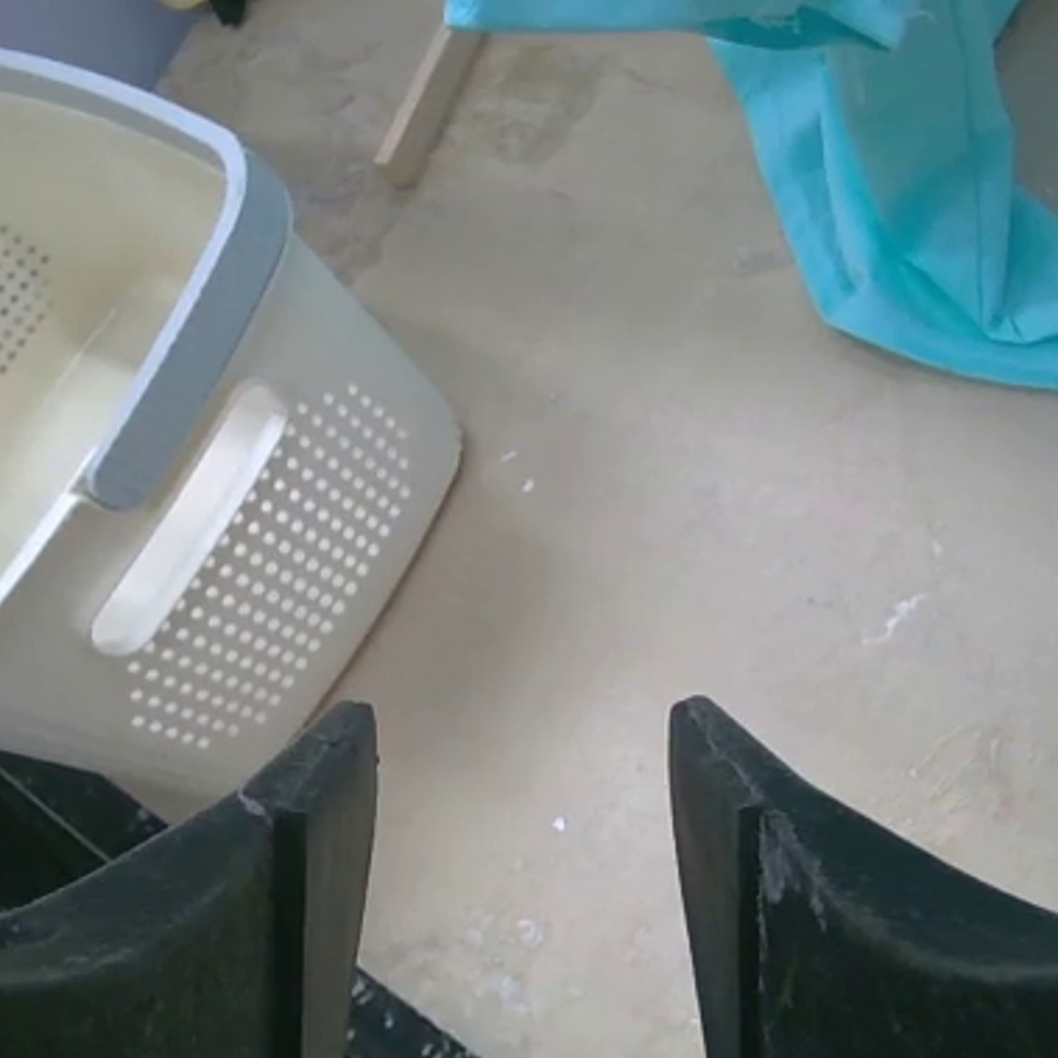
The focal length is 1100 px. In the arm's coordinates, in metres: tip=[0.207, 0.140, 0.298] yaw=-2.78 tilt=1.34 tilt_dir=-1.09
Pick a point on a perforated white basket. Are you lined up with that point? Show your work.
Perforated white basket: pixel (93, 492)
Going straight down, the gripper lands at: (896, 938)
Error right in the picture ≈ -0.212 m
Error up in the picture ≈ 0.137 m
Picture right, in the arm's axes = (cos(yaw), sin(yaw)) = (cos(-2.78), sin(-2.78)) = (-0.935, -0.354)
Picture up, in the arm's axes = (-sin(yaw), cos(yaw)) = (0.354, -0.935)
Move = error right · picture right + error up · picture up = -0.212 · (-0.935, -0.354) + 0.137 · (0.354, -0.935) = (0.247, -0.053) m
Target = tip + move = (0.207, 0.140) + (0.247, -0.053) = (0.454, 0.087) m
Length of the move = √(0.247² + (-0.053)²) = 0.253 m
Lined up (within 0.02 m)? 0.253 ≥ 0.02, so no
